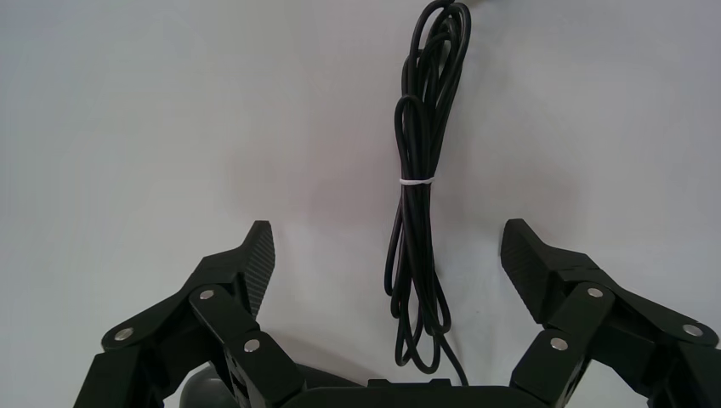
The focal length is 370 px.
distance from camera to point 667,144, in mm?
139 mm
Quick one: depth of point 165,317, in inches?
3.9 in
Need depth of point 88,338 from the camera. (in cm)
22.0 cm
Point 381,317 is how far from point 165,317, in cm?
10.3 cm
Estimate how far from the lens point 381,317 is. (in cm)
17.8 cm
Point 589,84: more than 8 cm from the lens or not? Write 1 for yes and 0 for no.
1
